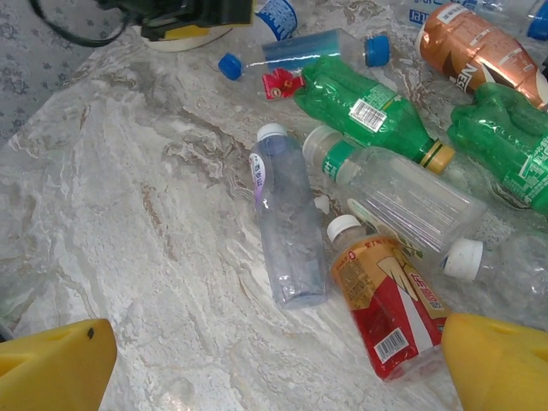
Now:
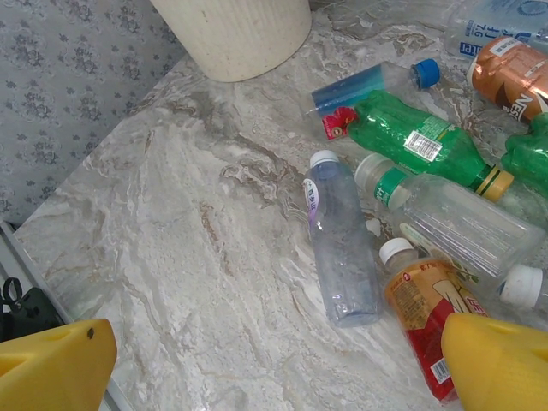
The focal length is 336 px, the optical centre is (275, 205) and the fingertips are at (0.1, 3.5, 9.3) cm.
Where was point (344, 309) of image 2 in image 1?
[291, 291]
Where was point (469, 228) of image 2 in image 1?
[416, 202]
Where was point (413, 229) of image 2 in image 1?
[360, 205]
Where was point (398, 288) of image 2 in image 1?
[344, 267]
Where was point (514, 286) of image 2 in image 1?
[456, 260]
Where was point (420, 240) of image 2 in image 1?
[367, 215]
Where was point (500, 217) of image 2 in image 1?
[445, 190]
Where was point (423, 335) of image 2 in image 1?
[367, 314]
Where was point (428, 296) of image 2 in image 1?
[373, 274]
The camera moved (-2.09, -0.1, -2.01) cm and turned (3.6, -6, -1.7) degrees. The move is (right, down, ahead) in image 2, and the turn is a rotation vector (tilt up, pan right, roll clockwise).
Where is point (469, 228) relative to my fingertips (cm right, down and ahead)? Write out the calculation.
In image 1: (416, 202)
Lens distortion: small, but there's too little parallax to triangulate reliably
Estimated depth ≈ 26.5 cm
Right of the camera ≈ 15.5 cm
Down from the camera ≈ 1.8 cm
Offset = (right, down, depth) − fingertips = (15.5, 1.8, 26.5) − (0.1, 3.5, 9.3) = (15.4, -1.7, 17.2) cm
If I closed now, would that point be between the fingertips? no
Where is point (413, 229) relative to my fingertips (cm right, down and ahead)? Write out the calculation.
In image 1: (360, 205)
Lens distortion: small
Corrected for the turn = (360, 205) rotated by (-3.6, 6, 1.7) degrees = (398, 230)
Parallax in x = 398 − 413 = -15 px
Pixels from centre = 398 − 275 = 123 px
Depth = (focal length × move right − pixels from centre × move ahead) ÷ parallax = (336 × (-2.09) − 123 × (-2.01)) ÷ (-15) = (-702.24 − (-247.23)) ÷ (-15) = -455.01 ÷ (-15) = 30.3 cm
Right of the camera = (x − centre x) × depth ÷ focal length = (413 − 275) × 30.3 ÷ 336 = 12.4 cm
Down from the camera = (y − centre y) × depth ÷ focal length = (229 − 205) × 30.3 ÷ 336 = 2.2 cm
Offset = (right, down, depth) − fingertips = (12.4, 2.2, 30.3) − (0.1, 3.5, 9.3) = (12.3, -1.3, 21.0) cm
If I closed now, would that point be between the fingertips? no
